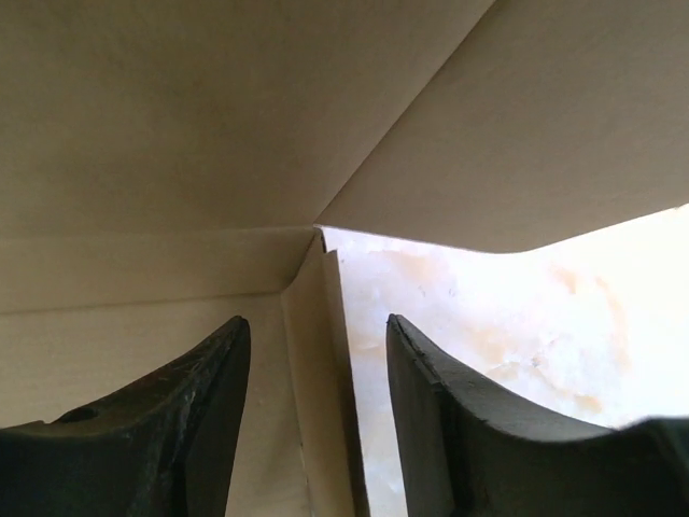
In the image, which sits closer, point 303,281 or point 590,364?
point 303,281

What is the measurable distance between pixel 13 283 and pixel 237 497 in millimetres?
104

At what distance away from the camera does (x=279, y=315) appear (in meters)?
0.187

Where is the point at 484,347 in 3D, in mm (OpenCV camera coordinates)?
(62, 39, 208)

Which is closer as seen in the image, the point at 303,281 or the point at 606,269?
the point at 303,281

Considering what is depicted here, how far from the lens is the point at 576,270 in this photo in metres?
0.232

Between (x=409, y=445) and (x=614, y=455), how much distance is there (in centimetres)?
7.7

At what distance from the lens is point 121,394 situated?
0.084m

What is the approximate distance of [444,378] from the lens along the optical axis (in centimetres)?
9.5

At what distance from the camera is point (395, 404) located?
130 millimetres

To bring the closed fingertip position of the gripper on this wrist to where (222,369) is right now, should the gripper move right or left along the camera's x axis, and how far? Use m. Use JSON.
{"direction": "left", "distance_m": 0.019}

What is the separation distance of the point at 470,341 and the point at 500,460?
0.519 ft

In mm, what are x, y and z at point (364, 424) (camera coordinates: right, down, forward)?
(8, 67, 186)

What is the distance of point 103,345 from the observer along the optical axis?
168 mm

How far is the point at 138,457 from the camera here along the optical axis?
0.058m

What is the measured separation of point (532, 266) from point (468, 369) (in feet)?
0.461

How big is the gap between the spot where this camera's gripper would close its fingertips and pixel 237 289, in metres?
0.043

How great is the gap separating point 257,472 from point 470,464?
12.8cm

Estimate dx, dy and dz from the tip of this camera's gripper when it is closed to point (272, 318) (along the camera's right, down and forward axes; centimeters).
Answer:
(-2.0, 0.3, 3.8)

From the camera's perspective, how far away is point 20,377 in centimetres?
15.8

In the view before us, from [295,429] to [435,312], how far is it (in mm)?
77

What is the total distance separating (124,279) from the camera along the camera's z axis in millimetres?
146

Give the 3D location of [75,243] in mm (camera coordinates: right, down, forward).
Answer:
(-69, -4, 116)

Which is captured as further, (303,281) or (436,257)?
(436,257)

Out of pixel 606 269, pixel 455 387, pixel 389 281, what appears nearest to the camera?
pixel 455 387

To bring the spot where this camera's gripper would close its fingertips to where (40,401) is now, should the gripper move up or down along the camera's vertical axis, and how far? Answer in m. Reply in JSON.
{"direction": "down", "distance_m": 0.028}

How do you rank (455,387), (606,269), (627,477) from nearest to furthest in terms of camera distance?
(627,477) < (455,387) < (606,269)
